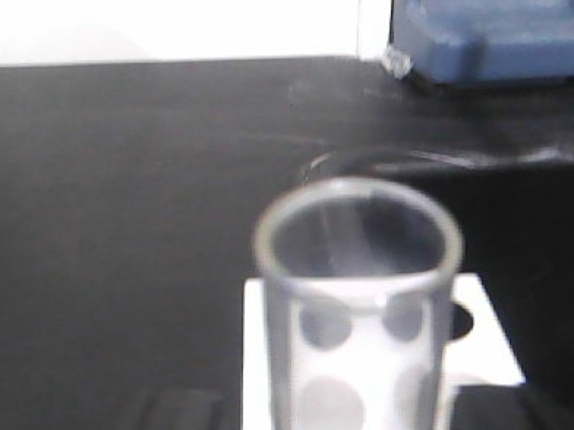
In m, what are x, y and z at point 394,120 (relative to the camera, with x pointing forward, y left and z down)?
(0.519, -0.077, -0.067)

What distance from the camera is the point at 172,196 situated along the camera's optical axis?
0.433 m

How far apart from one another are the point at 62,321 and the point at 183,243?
7.8 centimetres

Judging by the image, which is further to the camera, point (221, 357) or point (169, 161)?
point (169, 161)

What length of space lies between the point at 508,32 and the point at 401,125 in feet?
0.363

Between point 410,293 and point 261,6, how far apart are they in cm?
54.5

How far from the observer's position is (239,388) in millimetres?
300

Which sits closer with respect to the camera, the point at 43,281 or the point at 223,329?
the point at 223,329

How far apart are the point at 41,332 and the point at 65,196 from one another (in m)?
0.119

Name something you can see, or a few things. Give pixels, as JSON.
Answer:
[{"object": "clear glass test tube", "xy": [358, 354]}]

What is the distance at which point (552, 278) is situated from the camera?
51.6cm

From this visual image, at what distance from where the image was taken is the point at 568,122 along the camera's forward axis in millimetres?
513

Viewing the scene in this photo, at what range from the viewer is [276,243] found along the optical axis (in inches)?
3.94

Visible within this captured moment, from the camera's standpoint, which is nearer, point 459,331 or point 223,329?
point 459,331

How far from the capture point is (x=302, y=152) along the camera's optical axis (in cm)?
48.0

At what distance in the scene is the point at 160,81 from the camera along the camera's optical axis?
22.94 inches

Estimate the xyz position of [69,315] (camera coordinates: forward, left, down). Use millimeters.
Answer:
(344, 100, 47)

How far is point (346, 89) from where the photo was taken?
568mm
